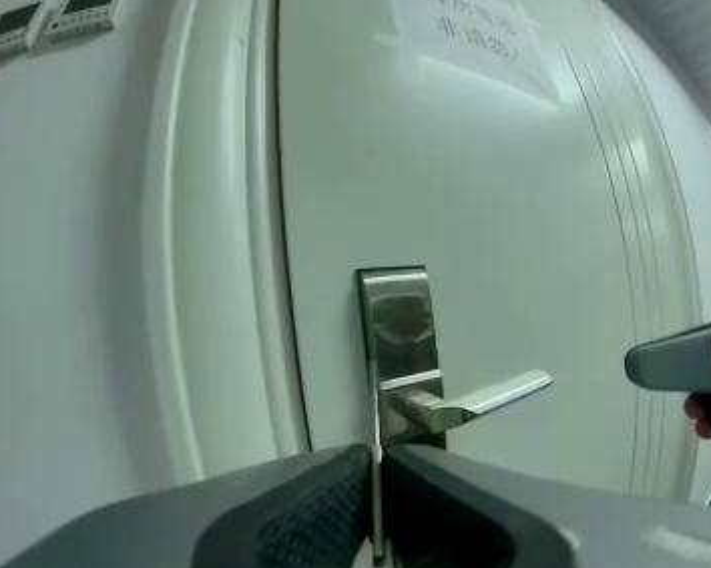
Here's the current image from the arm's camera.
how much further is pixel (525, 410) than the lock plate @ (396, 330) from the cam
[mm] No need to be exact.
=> 43 millimetres
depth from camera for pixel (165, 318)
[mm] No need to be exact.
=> 199 millimetres
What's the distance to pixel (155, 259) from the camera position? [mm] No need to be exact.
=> 201 millimetres
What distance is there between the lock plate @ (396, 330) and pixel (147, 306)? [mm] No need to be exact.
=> 198 millimetres
